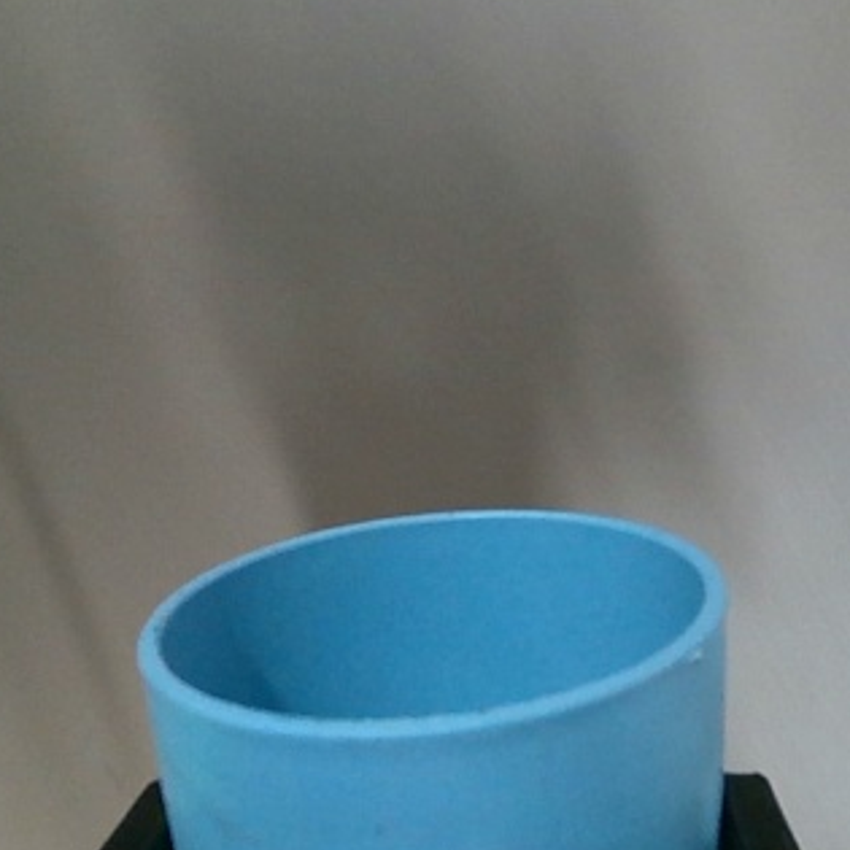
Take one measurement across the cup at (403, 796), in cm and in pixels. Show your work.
True size ≈ 6.9 cm
Opposite edges: (165, 796), (719, 796)
Apparent size = 719 - 165 = 554 px
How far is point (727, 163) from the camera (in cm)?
26.4
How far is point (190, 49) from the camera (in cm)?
27.9
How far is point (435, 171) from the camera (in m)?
0.27
